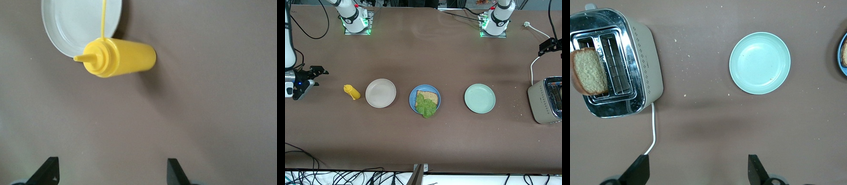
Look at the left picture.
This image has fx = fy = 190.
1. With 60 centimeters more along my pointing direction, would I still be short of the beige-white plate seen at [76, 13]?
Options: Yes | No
No
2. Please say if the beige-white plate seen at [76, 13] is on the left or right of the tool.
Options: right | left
left
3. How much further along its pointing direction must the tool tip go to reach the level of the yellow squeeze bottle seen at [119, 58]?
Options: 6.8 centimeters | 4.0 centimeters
6.8 centimeters
